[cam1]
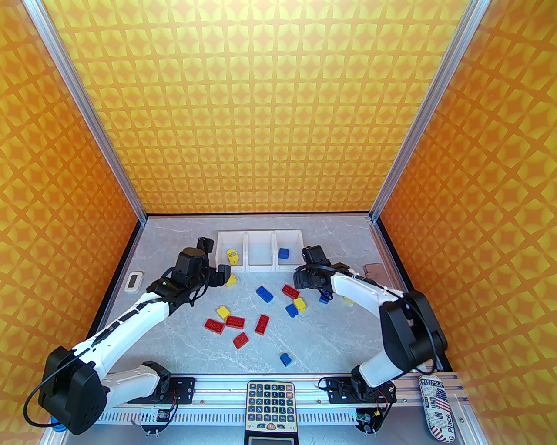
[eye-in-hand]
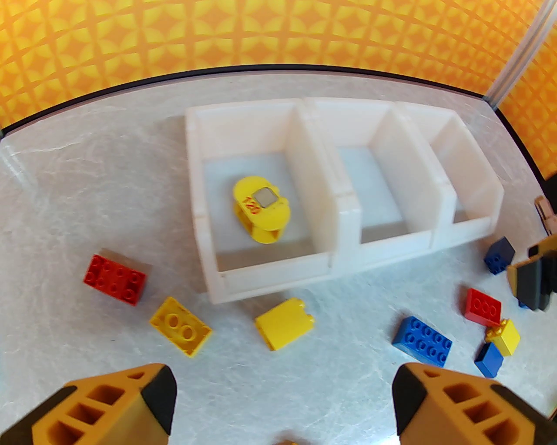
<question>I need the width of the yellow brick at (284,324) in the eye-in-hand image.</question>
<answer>42 mm.</answer>
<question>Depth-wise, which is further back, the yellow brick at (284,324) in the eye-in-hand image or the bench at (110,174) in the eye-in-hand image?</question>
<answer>The bench.</answer>
